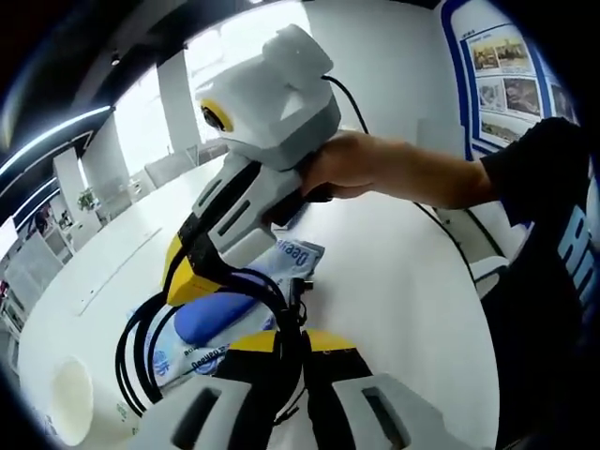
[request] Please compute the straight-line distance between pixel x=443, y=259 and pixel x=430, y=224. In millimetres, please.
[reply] 79 mm
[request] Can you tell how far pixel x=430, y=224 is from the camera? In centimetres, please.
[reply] 25.2 cm
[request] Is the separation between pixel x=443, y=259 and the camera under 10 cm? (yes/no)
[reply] no
